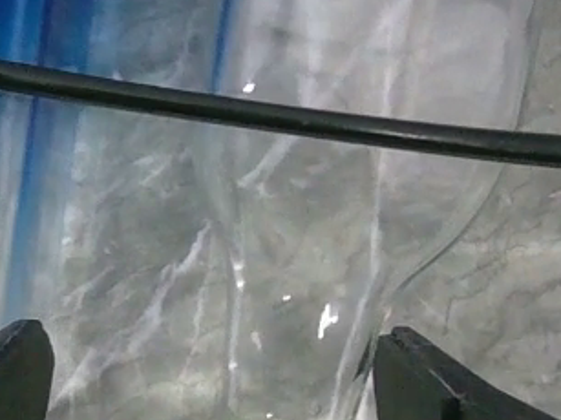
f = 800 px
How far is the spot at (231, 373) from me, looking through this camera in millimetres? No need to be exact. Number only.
203
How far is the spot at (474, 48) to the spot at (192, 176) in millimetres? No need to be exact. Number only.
76
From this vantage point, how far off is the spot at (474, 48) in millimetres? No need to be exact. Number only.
184
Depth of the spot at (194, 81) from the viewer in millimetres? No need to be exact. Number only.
204
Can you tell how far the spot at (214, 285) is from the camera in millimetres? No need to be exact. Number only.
206
